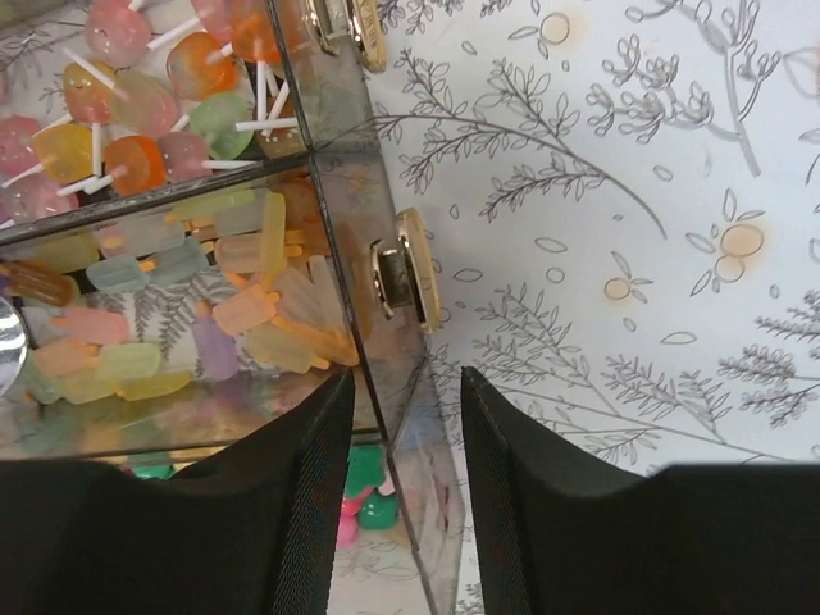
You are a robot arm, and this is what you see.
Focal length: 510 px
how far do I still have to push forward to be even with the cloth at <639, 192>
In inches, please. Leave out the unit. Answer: 2.4
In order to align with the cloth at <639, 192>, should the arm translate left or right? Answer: right
